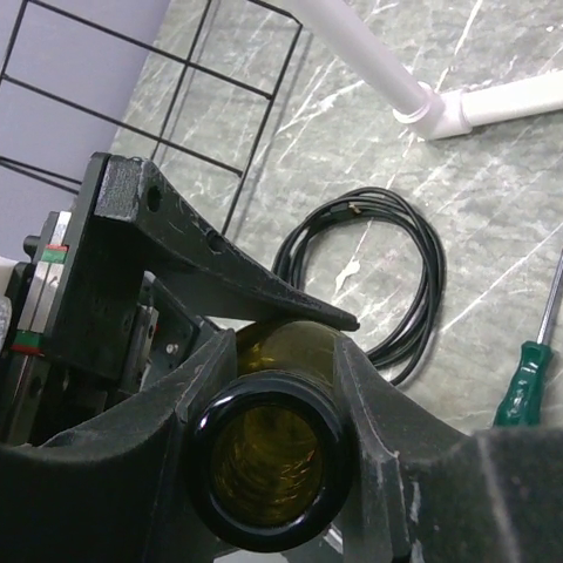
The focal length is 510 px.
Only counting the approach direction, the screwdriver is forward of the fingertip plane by 0.063 m.
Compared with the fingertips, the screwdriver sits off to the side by 0.143 m to the right.
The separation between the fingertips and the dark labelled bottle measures 0.049 m.
